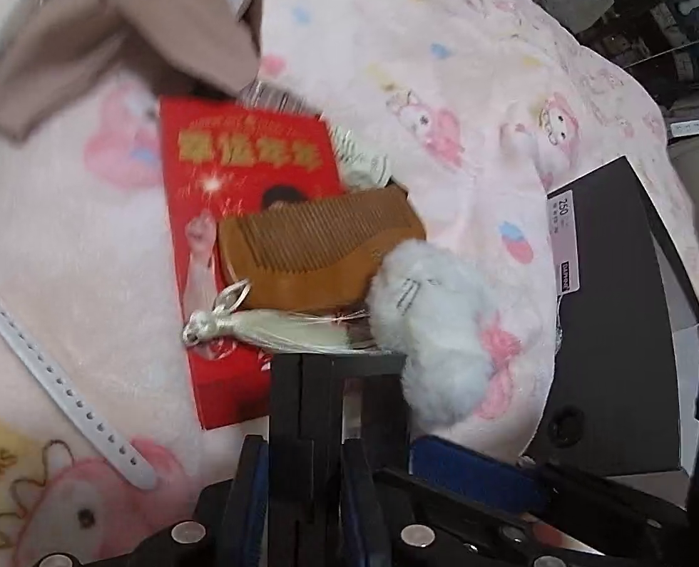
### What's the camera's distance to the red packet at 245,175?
approximately 17.6 centimeters

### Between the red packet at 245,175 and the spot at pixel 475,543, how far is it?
approximately 15.7 centimeters

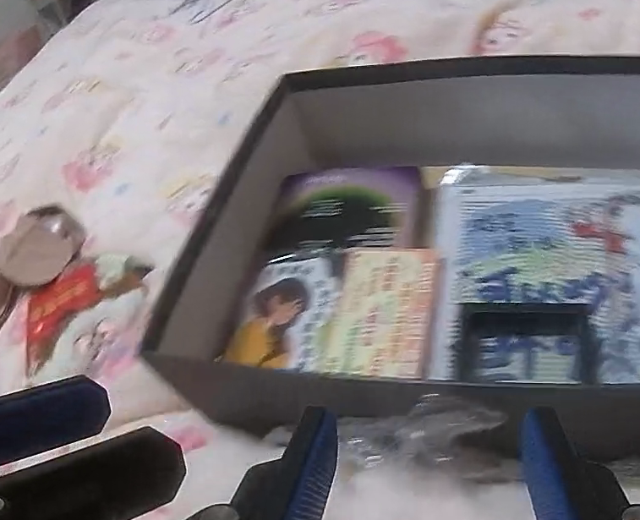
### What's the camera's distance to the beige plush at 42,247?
approximately 47.8 centimeters

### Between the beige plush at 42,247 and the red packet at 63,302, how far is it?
approximately 8.1 centimeters

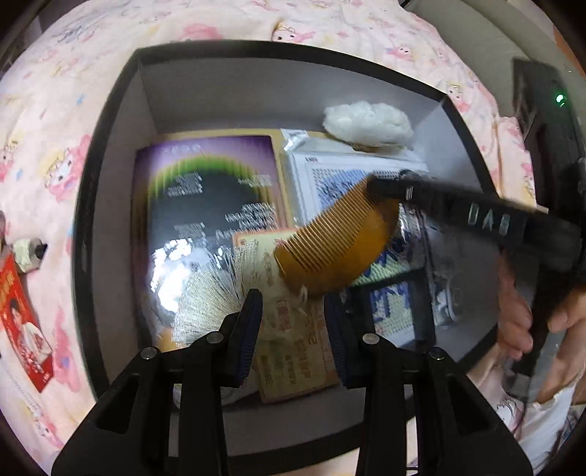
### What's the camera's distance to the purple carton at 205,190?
approximately 13.4 centimeters

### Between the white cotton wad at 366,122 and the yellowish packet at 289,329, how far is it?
approximately 17.3 centimeters

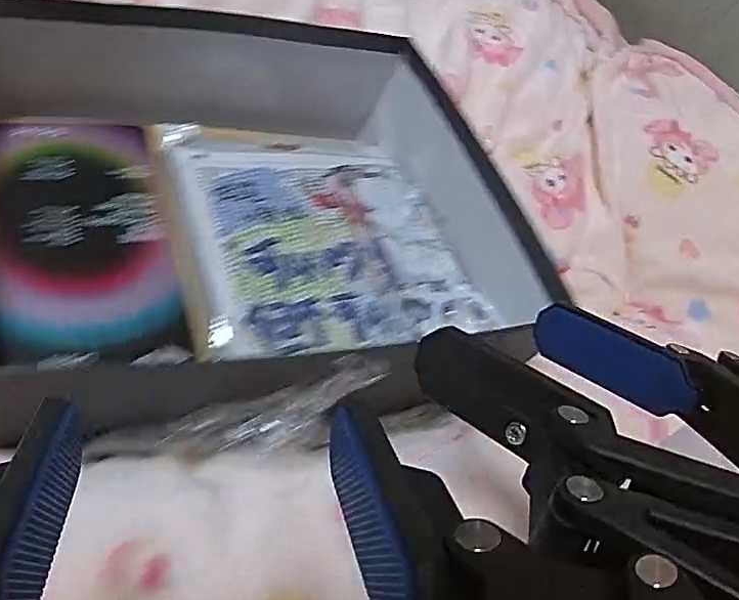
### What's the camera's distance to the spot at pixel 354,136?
approximately 49.2 centimeters

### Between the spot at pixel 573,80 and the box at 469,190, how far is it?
approximately 32.8 centimeters

